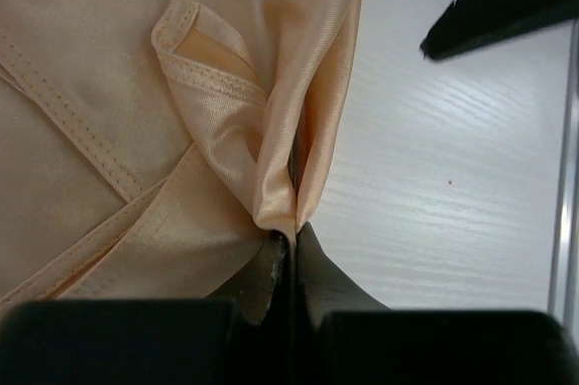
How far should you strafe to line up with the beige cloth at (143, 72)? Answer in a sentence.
With respect to the gripper tips, the lateral displacement of the beige cloth at (143, 72) is 4.8 cm left.
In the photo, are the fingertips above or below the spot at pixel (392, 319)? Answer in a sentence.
The fingertips appear above the spot at pixel (392, 319) in the photo.
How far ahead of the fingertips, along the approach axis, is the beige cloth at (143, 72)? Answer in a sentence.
The forward distance from the fingertips along the approach axis to the beige cloth at (143, 72) is 3.1 cm.
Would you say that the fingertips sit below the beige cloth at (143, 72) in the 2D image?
Yes.
